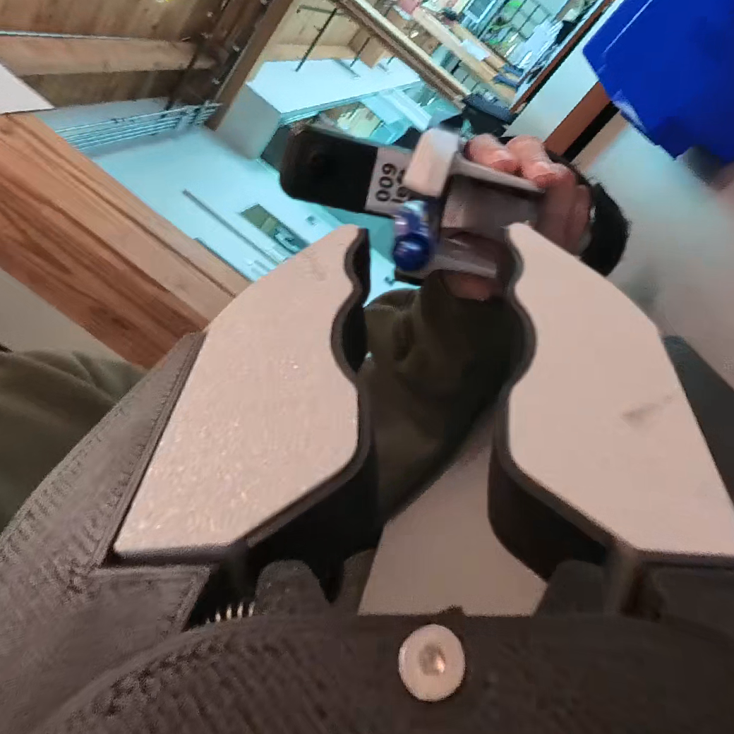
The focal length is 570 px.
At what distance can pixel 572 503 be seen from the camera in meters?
0.069

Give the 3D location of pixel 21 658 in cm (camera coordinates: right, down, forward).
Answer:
(-3.2, 2.6, 6.4)

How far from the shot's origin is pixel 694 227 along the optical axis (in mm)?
295

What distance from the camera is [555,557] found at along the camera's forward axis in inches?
2.93

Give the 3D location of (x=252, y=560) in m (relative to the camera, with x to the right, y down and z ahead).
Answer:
(-0.012, 0.020, 0.070)

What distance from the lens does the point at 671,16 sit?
260 millimetres

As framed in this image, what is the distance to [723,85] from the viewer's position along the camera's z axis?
27.5 centimetres

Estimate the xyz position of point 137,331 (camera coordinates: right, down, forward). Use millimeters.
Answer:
(-371, -76, 1002)

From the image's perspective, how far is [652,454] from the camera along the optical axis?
0.073m

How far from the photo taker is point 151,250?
989 millimetres

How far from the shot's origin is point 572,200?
0.908 ft

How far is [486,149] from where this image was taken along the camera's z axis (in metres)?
0.263
